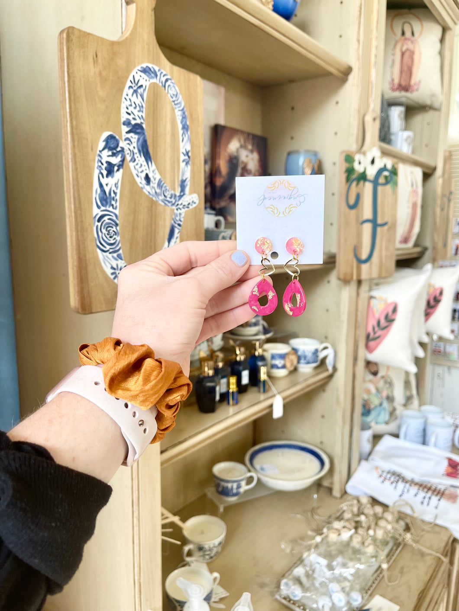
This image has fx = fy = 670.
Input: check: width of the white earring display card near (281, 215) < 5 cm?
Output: No
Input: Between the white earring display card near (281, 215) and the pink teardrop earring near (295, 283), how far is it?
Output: 5.3 cm
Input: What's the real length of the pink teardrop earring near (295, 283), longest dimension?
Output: 5.9 cm
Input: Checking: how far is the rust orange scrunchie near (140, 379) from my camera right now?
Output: 44.3 cm
